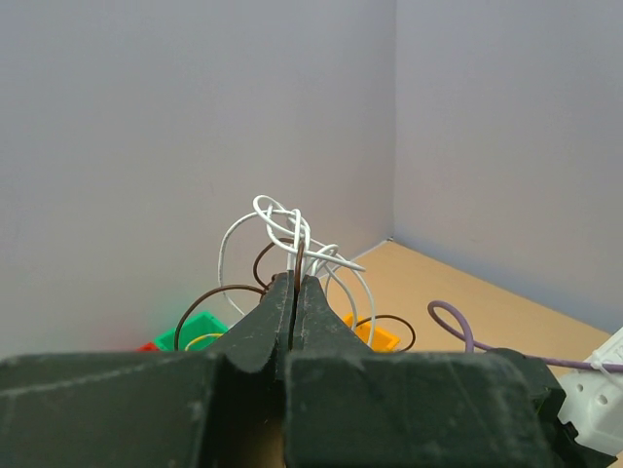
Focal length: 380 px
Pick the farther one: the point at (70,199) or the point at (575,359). The point at (575,359).
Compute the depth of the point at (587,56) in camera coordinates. ~0.637 metres.
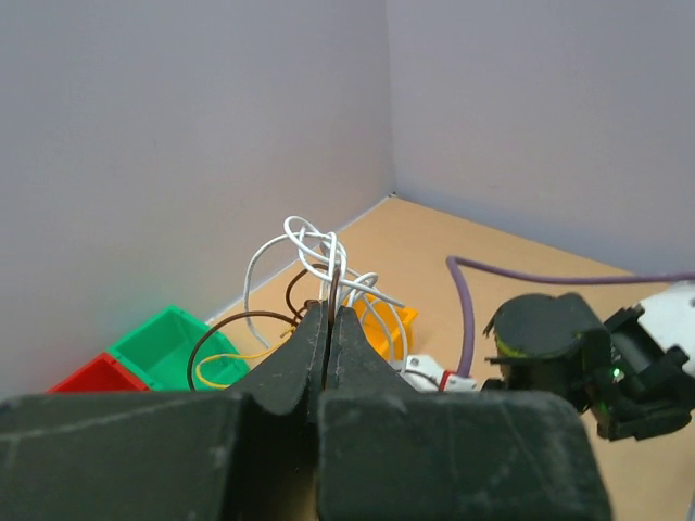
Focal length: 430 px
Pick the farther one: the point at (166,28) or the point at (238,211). The point at (238,211).
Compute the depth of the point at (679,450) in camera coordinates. ~0.502 metres.
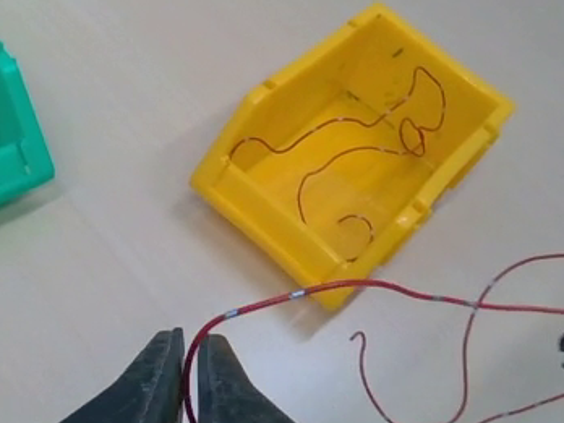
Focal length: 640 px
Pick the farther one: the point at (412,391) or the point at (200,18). The point at (200,18).
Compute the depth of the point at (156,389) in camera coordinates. ~0.104 metres.
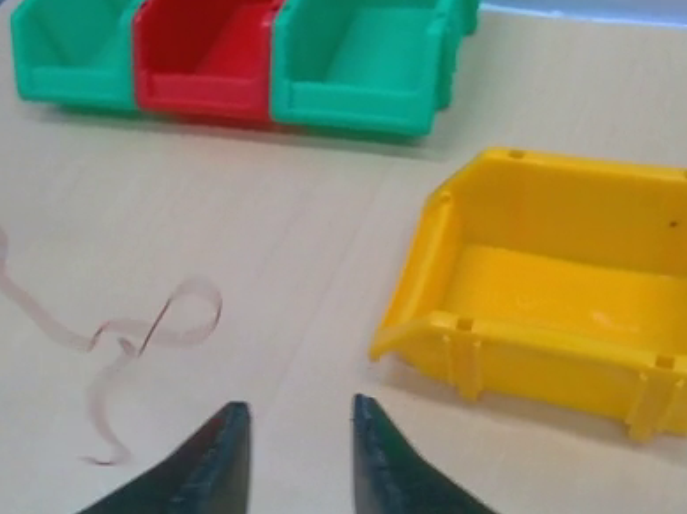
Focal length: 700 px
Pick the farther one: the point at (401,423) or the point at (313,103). The point at (313,103).
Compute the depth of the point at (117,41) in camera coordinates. ~0.670 metres.
